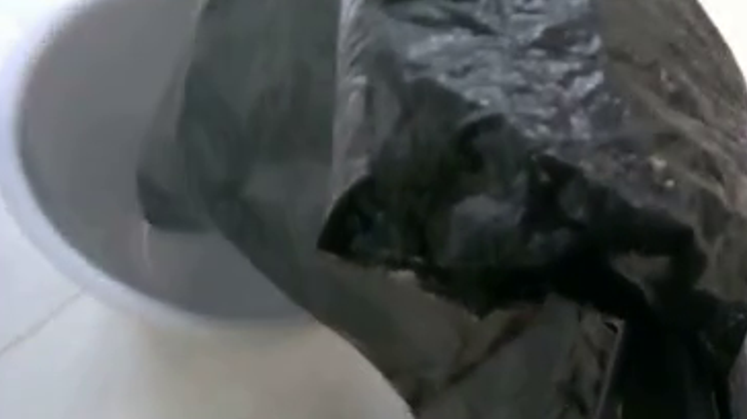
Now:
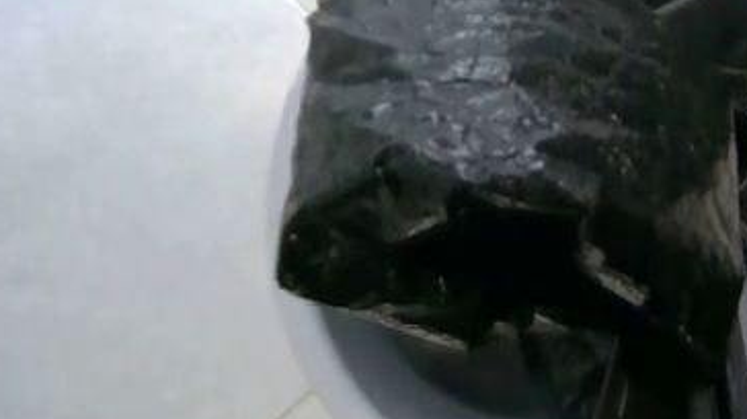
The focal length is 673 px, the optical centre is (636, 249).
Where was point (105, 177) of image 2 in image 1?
out of view
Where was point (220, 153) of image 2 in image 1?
out of view
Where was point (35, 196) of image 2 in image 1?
out of view
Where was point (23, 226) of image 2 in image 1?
out of view
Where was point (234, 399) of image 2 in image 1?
out of view
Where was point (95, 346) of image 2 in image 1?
out of view
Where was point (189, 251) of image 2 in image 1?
out of view
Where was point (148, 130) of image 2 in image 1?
out of view
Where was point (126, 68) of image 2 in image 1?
out of view
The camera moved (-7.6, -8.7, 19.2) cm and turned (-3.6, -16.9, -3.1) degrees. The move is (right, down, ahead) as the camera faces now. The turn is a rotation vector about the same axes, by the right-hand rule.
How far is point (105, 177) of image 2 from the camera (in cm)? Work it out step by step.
In image 1: out of view, so can't triangulate
Depth by eye ≈ 41.2 cm
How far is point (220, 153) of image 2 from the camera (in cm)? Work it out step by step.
In image 1: out of view, so can't triangulate
Depth by eye ≈ 42.9 cm
